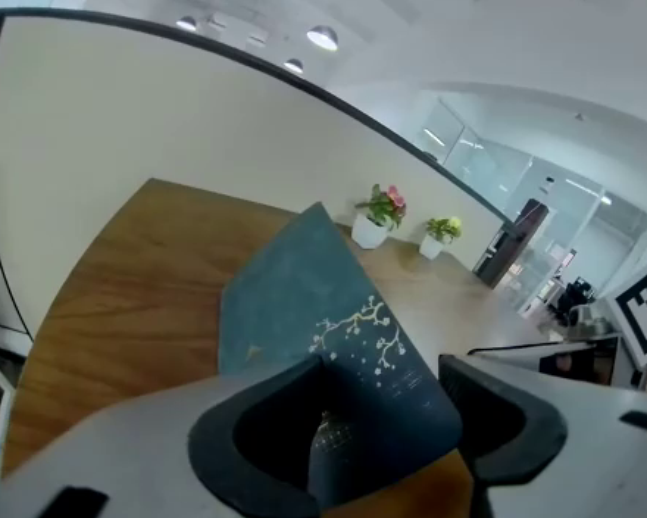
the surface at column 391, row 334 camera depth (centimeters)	9.7
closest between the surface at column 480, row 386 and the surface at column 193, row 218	surface at column 480, row 386
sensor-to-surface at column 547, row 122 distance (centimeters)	197.3
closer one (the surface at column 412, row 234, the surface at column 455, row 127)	surface at column 412, row 234
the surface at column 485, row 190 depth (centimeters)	311.8
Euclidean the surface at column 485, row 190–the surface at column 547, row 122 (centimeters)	162.0
